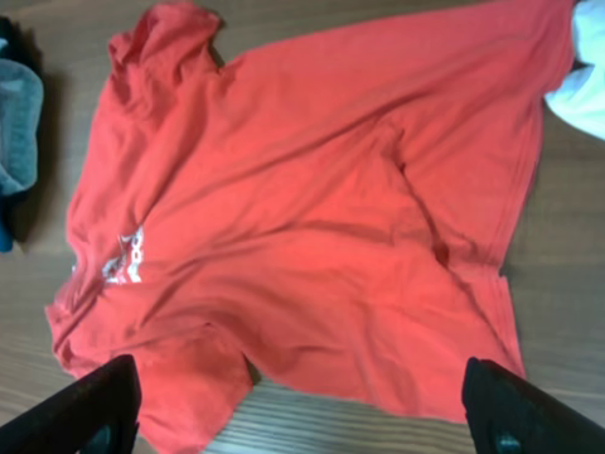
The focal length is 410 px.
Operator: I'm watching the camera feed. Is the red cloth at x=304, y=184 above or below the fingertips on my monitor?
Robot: In the image, the red cloth at x=304, y=184 is above the fingertips.
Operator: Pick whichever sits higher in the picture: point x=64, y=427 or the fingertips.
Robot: The fingertips are higher in the picture.
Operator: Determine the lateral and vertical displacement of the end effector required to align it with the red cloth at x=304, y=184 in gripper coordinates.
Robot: Left by 1 centimeter; down by 8 centimeters.
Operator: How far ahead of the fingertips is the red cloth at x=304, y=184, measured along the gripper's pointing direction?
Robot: Approximately 38 centimeters.
